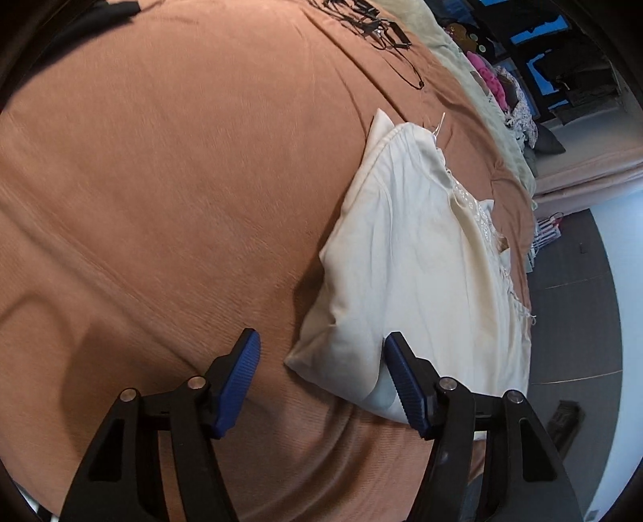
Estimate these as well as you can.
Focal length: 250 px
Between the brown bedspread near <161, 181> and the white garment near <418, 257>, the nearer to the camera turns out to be the brown bedspread.
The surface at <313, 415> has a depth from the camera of 120 millimeters.
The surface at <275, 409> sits 108 millimeters from the camera.
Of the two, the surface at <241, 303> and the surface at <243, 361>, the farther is the surface at <241, 303>.
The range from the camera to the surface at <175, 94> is 104 millimeters.
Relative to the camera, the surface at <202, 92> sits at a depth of 116 millimeters.
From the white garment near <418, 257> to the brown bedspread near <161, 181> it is 181 millimeters.
